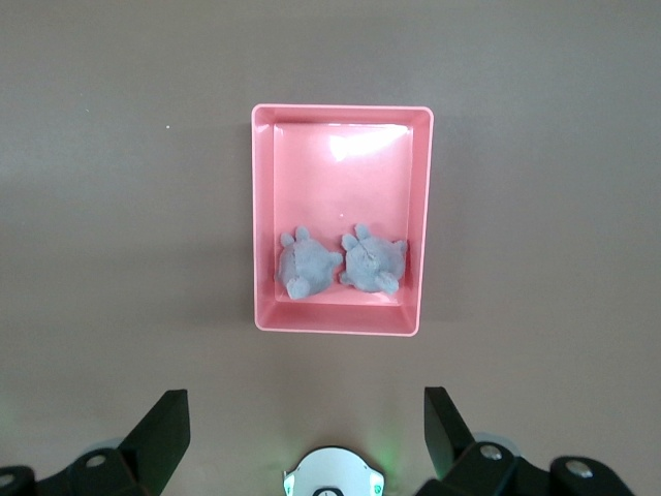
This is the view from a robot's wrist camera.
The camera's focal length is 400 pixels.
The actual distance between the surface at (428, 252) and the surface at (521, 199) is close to 16.7 cm.
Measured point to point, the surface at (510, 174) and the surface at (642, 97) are 21.5 cm apart.
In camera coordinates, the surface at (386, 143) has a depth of 62.3 cm.
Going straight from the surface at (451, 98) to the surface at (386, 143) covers 11.7 cm.
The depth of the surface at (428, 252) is 65.8 cm.
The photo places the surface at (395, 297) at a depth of 67.8 cm.
